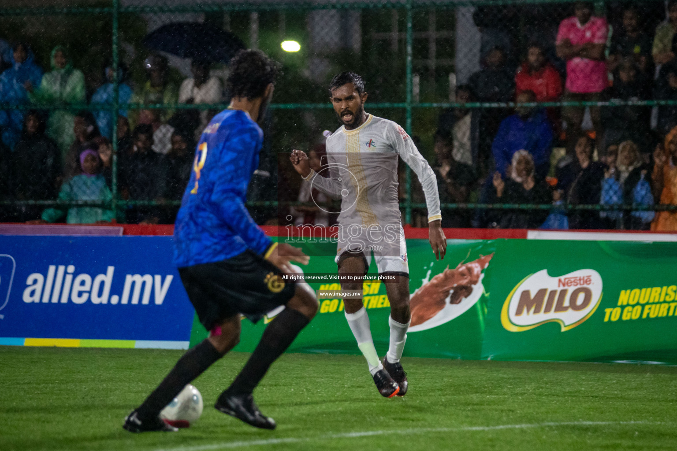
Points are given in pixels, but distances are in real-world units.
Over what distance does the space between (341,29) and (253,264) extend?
16.4m

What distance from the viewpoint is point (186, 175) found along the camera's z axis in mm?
18281

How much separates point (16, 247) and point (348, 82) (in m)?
5.80

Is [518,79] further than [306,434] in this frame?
Yes

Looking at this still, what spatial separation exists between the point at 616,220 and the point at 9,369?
21.9ft

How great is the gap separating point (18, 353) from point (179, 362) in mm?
7285

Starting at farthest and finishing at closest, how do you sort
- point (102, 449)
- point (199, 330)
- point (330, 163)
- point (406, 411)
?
point (199, 330) → point (330, 163) → point (406, 411) → point (102, 449)

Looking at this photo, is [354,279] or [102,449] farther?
[354,279]

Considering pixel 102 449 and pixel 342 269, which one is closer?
pixel 102 449

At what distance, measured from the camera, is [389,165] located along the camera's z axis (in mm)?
12242

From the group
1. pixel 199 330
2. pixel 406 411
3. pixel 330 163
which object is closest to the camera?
pixel 406 411

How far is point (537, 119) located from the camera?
17.6 m

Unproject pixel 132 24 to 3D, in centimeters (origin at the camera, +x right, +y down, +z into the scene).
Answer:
(-236, -232, 1867)

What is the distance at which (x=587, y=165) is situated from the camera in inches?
677

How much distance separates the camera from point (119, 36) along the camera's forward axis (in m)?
18.3

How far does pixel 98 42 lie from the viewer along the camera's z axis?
19.0 metres

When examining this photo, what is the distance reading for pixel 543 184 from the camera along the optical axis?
17.2m

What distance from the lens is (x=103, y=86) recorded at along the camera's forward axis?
1870 cm

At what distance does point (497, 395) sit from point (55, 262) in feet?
20.5

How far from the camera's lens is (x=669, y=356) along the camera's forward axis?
1490 centimetres

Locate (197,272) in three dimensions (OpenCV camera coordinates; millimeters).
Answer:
(-717, 238, 8234)

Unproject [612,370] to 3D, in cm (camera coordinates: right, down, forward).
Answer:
(243, 129, 1441)

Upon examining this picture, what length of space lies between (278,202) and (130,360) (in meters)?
3.27
